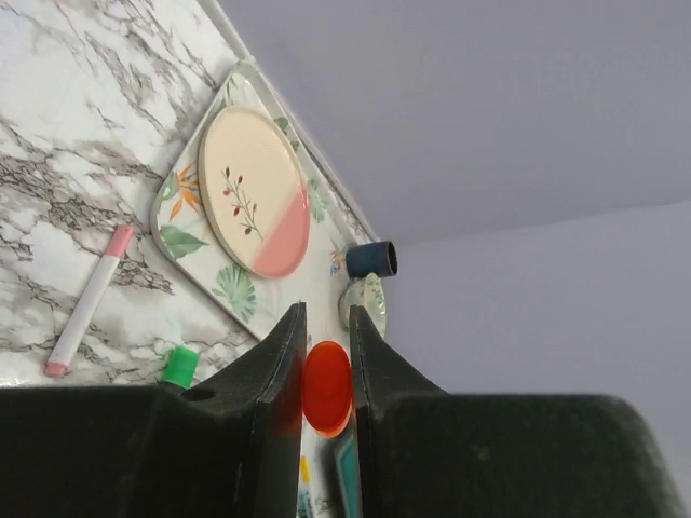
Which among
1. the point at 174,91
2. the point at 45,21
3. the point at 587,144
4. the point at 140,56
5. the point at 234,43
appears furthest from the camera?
the point at 587,144

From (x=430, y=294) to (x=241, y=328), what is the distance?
0.55 metres

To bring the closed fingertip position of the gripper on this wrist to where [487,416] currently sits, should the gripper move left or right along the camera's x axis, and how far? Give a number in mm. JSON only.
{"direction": "right", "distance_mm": 17}

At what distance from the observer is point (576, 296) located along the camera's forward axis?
805mm

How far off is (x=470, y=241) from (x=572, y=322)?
0.27 m

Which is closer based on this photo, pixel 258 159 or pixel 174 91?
pixel 174 91

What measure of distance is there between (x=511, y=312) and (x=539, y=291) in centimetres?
6.8

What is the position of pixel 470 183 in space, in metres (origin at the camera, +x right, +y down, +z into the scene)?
(0.229, -0.151, 0.794)

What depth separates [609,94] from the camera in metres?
0.59

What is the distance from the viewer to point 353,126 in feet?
2.25

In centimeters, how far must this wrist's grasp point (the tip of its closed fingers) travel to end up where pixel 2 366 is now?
22.7

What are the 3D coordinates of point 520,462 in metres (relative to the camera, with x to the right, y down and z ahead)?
(0.013, 0.015, 0.031)

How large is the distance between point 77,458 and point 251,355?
6.9 centimetres

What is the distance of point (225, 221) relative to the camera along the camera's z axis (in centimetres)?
44.1

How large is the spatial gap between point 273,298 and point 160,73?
0.881 feet

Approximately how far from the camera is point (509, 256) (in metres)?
0.90

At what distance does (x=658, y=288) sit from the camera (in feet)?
2.47

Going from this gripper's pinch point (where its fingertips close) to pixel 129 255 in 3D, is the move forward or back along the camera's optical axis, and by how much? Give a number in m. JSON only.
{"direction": "forward", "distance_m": 0.193}

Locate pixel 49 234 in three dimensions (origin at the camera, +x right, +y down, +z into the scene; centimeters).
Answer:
(-20.4, -2.0, 28.5)

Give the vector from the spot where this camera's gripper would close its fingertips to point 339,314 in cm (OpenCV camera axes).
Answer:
(-0.8, 6.4, 54.5)

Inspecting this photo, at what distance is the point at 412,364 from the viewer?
87.5cm

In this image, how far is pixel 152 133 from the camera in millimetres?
384

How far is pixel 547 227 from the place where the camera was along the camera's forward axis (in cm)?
88.8

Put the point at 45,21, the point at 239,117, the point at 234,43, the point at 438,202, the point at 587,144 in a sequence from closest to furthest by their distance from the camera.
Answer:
the point at 45,21 < the point at 239,117 < the point at 234,43 < the point at 587,144 < the point at 438,202

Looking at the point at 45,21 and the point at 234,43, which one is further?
the point at 234,43

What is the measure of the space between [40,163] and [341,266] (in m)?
0.49

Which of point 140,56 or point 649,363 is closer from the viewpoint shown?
point 140,56
